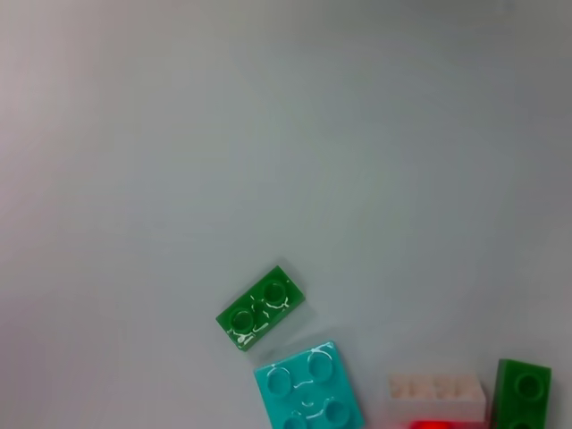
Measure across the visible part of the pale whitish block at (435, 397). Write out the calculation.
Physical size ~ 3.2 cm
Edge pixels: (390, 397), (484, 397)
Size in pixels = 484 - 390 = 94 px
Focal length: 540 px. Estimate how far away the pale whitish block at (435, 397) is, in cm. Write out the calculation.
Distance = focal length * physical size / size in pixels = 540 * 3.2 / 94 = 18.4 cm
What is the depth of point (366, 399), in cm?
19.8
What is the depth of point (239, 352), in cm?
20.7
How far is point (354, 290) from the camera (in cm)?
20.9
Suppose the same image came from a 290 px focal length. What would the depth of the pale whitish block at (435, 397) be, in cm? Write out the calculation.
Distance = focal length * physical size / size in pixels = 290 * 3.2 / 94 = 9.9 cm
